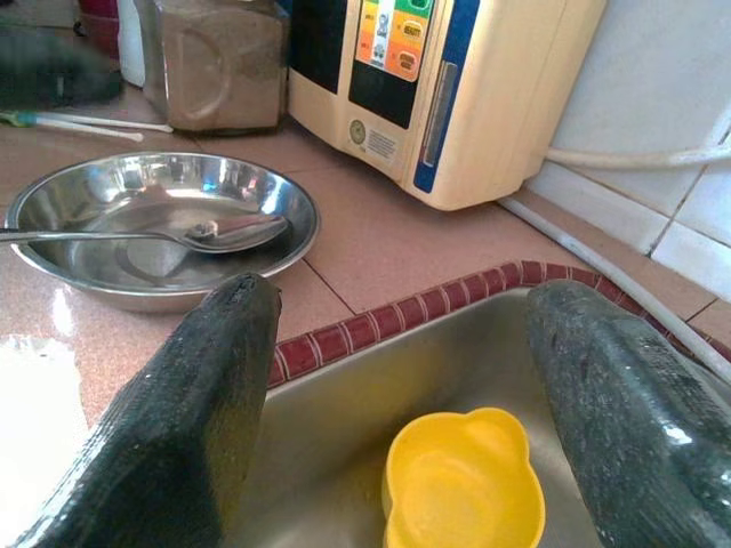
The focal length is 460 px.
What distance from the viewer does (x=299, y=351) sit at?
236mm

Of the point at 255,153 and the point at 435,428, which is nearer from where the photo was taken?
the point at 435,428

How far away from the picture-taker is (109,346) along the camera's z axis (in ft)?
0.71

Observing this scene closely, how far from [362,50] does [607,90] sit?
8.15 inches

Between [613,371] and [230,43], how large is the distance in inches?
15.99

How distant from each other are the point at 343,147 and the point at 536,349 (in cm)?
33.2

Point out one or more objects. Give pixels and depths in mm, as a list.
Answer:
- spoon (171, 236): 274 mm
- yellow cup (462, 481): 309 mm

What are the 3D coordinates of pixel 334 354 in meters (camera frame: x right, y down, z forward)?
(-0.018, 0.047, 0.246)

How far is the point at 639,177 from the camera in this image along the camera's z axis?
37.5cm

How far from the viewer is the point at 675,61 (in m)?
0.34

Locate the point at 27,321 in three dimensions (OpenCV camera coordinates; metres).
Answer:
(-0.166, 0.026, 0.221)

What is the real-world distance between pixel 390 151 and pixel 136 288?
0.701ft

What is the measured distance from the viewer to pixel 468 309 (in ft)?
1.01

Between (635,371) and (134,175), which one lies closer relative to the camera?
(635,371)

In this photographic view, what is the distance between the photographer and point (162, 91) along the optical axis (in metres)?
0.40

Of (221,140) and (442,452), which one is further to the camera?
(221,140)

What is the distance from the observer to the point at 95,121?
0.41 meters

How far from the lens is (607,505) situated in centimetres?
6.7
